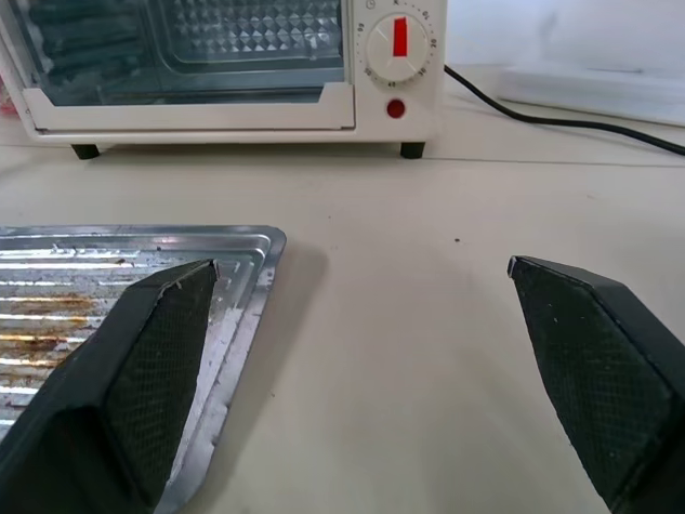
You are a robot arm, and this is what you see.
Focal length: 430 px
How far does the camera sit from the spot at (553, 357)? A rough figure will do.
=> I'd estimate 3 inches.
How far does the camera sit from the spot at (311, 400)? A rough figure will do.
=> I'd estimate 6 inches.
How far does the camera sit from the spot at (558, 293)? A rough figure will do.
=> I'd estimate 3 inches.
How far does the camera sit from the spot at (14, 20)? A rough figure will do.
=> I'd estimate 13 inches.
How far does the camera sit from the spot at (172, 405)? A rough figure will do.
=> I'd estimate 3 inches.
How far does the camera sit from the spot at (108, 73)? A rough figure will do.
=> I'd estimate 15 inches.
